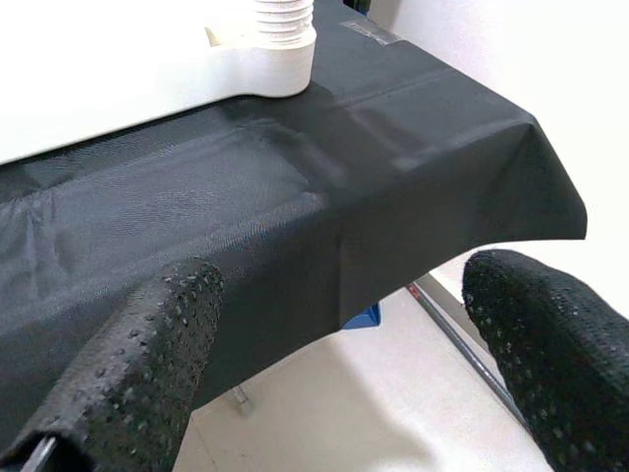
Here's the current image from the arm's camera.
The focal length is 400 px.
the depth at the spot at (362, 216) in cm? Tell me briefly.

Estimated at 25.4 centimeters.

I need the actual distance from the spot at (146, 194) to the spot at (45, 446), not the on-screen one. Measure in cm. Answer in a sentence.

My estimate is 20.2 centimeters.

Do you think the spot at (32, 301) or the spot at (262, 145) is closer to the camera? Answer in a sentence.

The spot at (32, 301) is closer to the camera.

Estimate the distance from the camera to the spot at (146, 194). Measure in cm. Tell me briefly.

About 23.4 centimeters.

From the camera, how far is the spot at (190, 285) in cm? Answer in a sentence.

That's 8.1 centimeters.

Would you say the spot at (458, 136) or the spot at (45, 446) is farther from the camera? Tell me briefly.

Probably the spot at (458, 136).

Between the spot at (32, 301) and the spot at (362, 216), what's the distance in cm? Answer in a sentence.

That's roughly 17.8 centimeters.

